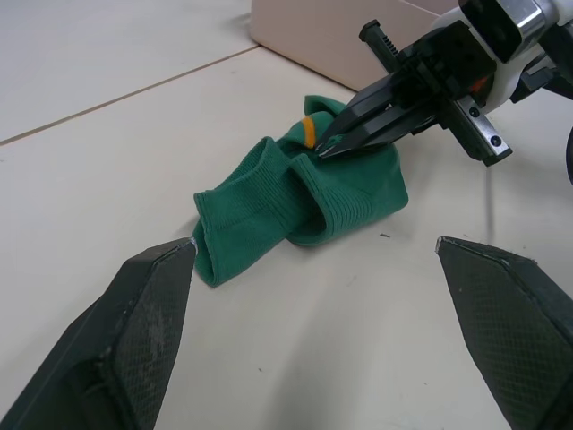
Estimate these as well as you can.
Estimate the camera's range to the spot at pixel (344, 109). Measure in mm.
About 222 mm from the camera.

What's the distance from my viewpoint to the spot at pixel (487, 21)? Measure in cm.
Close to 18.0 cm.

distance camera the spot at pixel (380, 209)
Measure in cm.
About 22.9 cm from the camera.

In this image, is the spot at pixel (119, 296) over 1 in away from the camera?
yes

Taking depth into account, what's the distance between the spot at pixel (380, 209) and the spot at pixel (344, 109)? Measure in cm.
I'd say 6.8 cm.

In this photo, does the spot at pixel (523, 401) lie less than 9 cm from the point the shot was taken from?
yes

